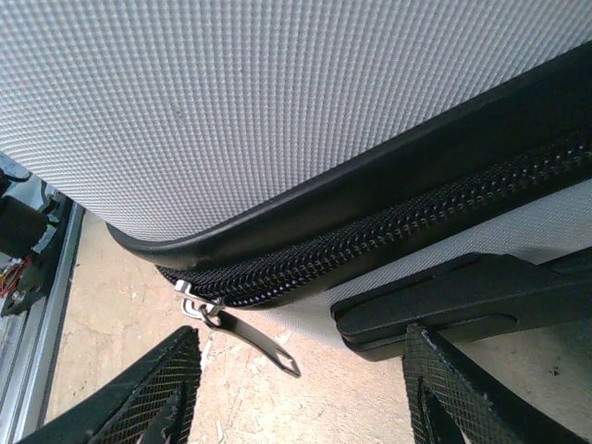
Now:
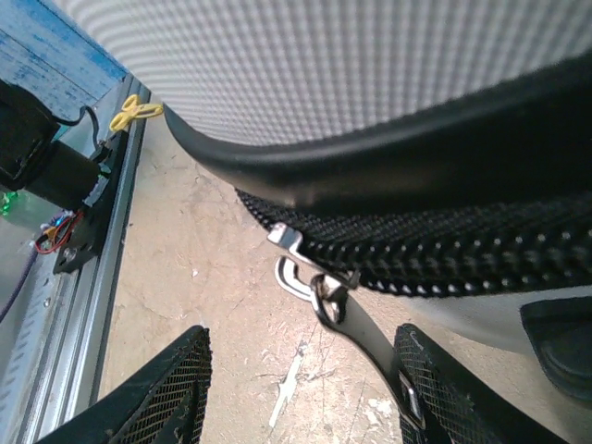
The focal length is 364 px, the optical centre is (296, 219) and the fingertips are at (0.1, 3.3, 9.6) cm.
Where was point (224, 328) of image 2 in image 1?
[156, 333]
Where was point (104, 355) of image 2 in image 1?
[53, 375]
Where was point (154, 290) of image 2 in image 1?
[98, 315]
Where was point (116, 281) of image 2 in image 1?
[64, 313]
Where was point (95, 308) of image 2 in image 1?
[44, 339]
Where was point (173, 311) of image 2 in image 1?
[115, 328]
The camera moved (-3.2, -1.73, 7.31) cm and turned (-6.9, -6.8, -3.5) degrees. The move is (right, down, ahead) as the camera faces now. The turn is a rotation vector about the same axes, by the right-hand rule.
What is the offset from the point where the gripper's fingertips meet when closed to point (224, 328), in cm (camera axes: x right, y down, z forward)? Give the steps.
Match in image 1: (156, 333)
Lens distortion: small
With the camera's turn undone = (156, 333) rotated by (6.9, 6.8, 3.5) degrees = (202, 276)
Disparity in y = 276 − 328 = -52 px
Pixels from centre = 276 − 219 = 57 px
Depth = (focal length × move down − pixels from centre × move ahead) / disparity = (364 × (-1.73) − 57 × 7.31) / (-52) = (-629.72 − 416.67) / (-52) = -1046.39 / (-52) = 20.1 cm
Right of the camera = (x − centre x) × depth / focal length = (224 − 296) × 20.1 / 364 = -4.0 cm
Down from the camera = (y − centre y) × depth / focal length = (328 − 219) × 20.1 / 364 = 6.0 cm
From the fingertips = (right, down, depth) − fingertips = (-4.0, 6.0, 20.1) − (0.1, 3.3, 9.6) = (-4.1, 2.7, 10.5) cm
Is that point where the fingertips would close? no
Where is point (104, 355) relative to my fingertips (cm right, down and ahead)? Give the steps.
Match in image 1: (53, 375)
Lens distortion: small
With the camera's turn undone = (53, 375) rotated by (6.9, 6.8, 3.5) degrees = (112, 305)
Disparity in y = 305 − 355 = -50 px
Pixels from centre = 305 − 219 = 86 px
Depth = (focal length × move down − pixels from centre × move ahead) / disparity = (364 × (-1.73) − 86 × 7.31) / (-50) = (-629.72 − 628.66) / (-50) = -1258.38 / (-50) = 25.2 cm
Right of the camera = (x − centre x) × depth / focal length = (104 − 296) × 25.2 / 364 = -13.3 cm
Down from the camera = (y − centre y) × depth / focal length = (355 − 219) × 25.2 / 364 = 9.4 cm
From the fingertips = (right, down, depth) − fingertips = (-13.3, 9.4, 25.2) − (0.1, 3.3, 9.6) = (-13.4, 6.1, 15.6) cm
Is that point where the fingertips would close? no
